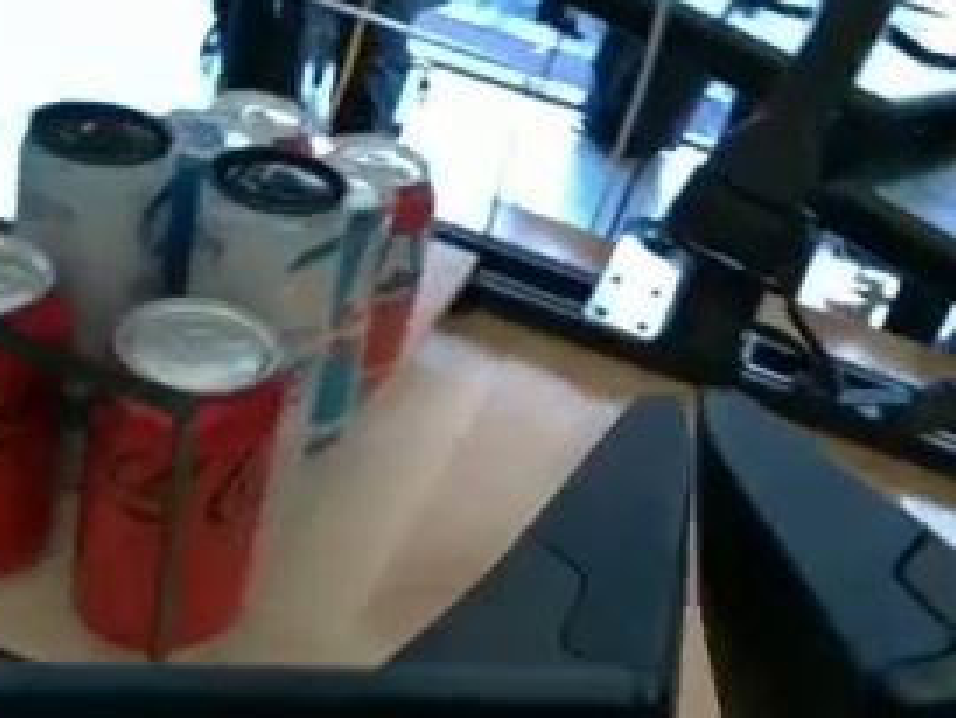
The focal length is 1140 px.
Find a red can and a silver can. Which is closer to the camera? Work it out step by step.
Red can: at (390, 155), depth ~ 56.1 cm
Silver can: at (92, 152), depth ~ 41.8 cm
Depths: 41.8 < 56.1
Closer to the camera: silver can
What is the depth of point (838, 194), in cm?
100.3
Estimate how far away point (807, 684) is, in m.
0.07
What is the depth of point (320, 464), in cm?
54.3
